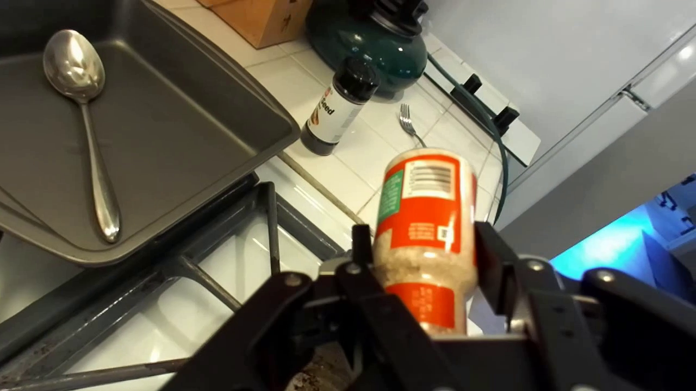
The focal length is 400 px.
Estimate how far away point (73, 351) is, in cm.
23.7
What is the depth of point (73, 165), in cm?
28.1
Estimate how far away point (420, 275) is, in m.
0.135
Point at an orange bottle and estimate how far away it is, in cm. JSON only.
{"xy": [427, 244], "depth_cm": 13.9}
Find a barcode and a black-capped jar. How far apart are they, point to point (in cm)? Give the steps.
Barcode: pixel (430, 180), depth ≈ 15.7 cm
Black-capped jar: pixel (338, 108), depth ≈ 42.0 cm
Gap across the image ≈ 9.8 cm
Depth gap = 42.0 − 15.7 = 26.3 cm
Distance = √(gap across the image² + depth gap²) = √(9.8² + 26.3²) = 28.1 cm
